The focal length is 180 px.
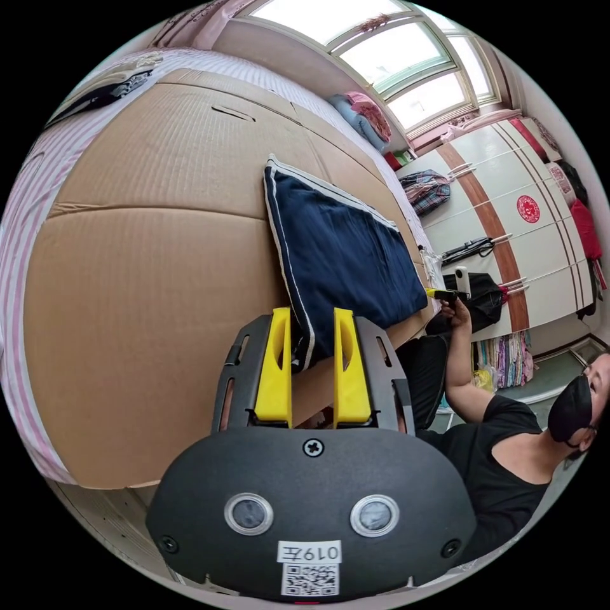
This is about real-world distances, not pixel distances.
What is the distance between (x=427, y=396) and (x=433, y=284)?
785 millimetres

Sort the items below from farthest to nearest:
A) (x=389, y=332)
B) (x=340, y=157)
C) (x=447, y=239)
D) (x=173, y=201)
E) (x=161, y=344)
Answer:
1. (x=447, y=239)
2. (x=340, y=157)
3. (x=389, y=332)
4. (x=173, y=201)
5. (x=161, y=344)

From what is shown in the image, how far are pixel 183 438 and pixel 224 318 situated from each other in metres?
0.143

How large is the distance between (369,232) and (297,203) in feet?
0.881

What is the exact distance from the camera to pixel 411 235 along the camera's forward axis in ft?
3.209

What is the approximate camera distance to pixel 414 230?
1280 mm

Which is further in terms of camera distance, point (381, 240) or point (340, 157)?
point (340, 157)

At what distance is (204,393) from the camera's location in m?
0.158

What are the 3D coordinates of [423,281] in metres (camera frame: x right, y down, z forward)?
(0.638, -0.159, 0.862)

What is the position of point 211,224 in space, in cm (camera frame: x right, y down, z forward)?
(-12.9, -11.4, 20.3)

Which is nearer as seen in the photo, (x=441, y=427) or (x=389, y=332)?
(x=389, y=332)

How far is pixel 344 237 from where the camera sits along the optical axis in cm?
38.3

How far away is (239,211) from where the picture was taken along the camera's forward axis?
0.774 feet

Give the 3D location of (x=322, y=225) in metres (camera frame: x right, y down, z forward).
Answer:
(0.028, -0.169, 0.333)

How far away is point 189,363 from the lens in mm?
156

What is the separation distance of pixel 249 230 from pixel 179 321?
16.1cm

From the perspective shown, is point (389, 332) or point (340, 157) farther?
point (340, 157)

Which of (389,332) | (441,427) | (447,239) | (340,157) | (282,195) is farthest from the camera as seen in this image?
(447,239)

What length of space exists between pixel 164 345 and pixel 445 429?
285.2cm

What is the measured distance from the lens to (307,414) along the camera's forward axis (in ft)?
0.774

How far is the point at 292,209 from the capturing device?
28.5 centimetres

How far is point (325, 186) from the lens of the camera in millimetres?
384

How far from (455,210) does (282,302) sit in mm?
3051
